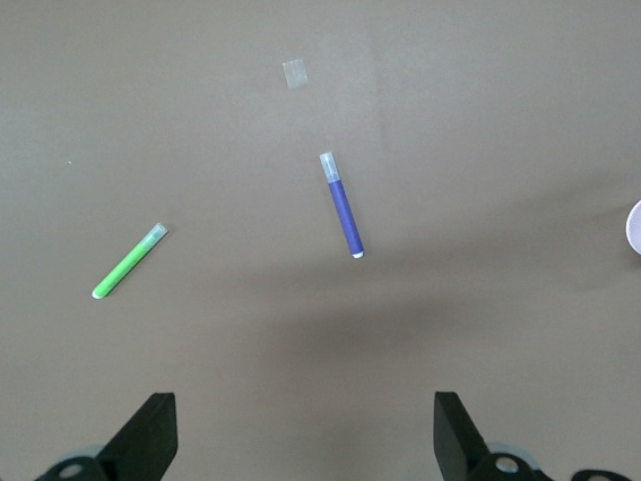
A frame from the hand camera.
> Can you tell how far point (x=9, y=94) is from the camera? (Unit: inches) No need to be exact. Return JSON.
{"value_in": 21}
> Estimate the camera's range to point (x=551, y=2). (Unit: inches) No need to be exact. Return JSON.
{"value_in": 19}
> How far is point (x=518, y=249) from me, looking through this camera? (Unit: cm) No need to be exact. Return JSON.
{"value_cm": 53}
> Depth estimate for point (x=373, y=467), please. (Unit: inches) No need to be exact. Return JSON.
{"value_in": 23}
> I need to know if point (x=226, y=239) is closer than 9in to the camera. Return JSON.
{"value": false}
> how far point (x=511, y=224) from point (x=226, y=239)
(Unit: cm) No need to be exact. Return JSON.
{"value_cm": 35}
